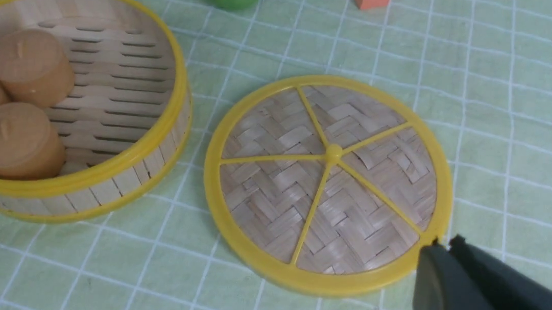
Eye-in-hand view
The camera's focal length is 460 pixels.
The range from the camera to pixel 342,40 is 52.7 centimetres.
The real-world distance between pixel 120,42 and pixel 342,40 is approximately 24.0 centimetres.
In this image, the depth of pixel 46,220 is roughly 38.8 centimetres.
